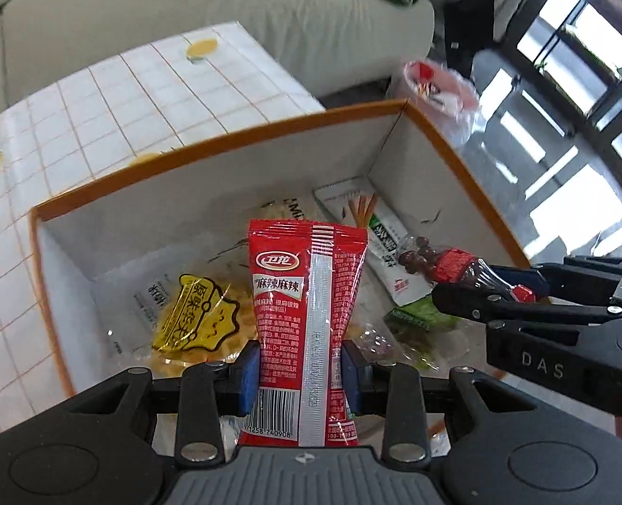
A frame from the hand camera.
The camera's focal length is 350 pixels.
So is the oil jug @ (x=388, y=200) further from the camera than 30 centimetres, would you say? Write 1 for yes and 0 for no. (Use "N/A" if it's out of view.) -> N/A
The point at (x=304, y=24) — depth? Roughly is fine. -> 60 centimetres.
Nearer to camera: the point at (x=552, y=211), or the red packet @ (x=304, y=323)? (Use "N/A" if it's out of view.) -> The red packet @ (x=304, y=323).
